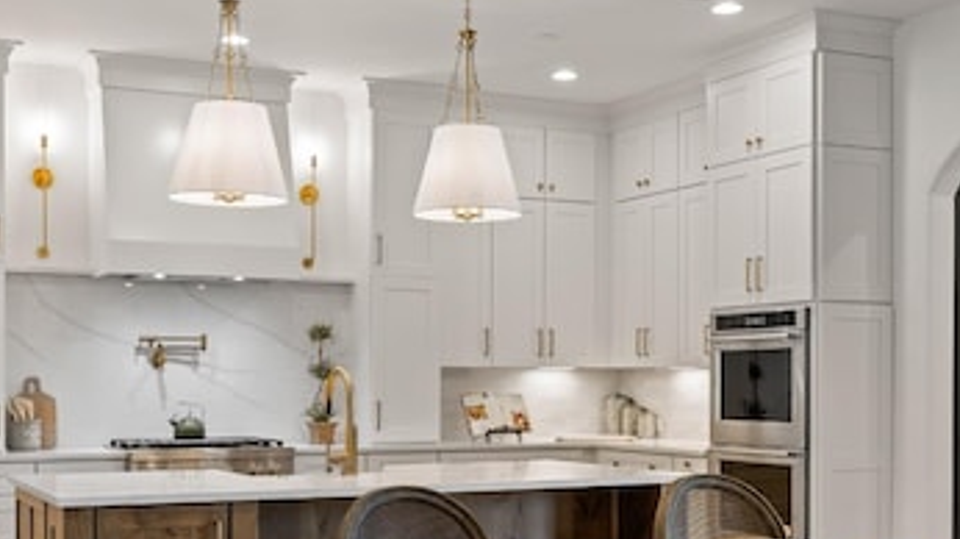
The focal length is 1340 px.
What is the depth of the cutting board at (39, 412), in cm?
699.2
